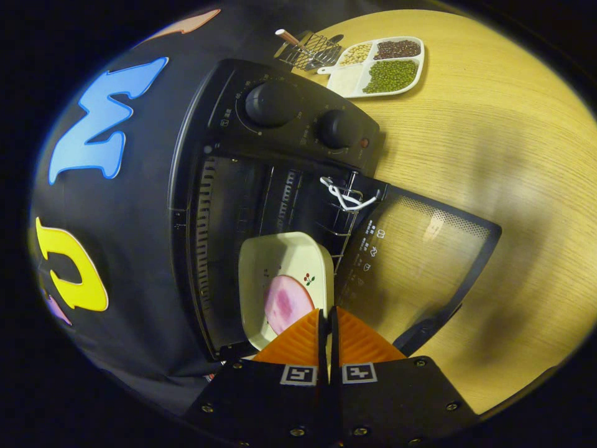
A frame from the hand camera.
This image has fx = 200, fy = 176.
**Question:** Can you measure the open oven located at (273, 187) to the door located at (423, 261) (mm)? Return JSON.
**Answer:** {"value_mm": 203}

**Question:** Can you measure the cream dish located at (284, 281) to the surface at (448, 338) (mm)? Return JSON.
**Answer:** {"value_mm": 188}

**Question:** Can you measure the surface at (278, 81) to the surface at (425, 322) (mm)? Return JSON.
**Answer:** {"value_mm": 235}

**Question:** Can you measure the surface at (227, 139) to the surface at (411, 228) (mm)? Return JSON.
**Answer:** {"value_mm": 158}

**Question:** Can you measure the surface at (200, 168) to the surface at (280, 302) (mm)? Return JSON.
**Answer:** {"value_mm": 152}

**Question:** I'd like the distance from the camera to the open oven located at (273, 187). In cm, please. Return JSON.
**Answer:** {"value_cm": 26.0}

